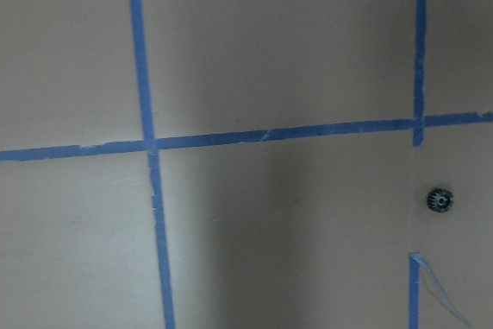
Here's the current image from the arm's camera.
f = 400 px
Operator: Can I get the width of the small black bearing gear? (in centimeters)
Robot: 2.3
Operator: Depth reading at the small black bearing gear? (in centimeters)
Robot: 37.3
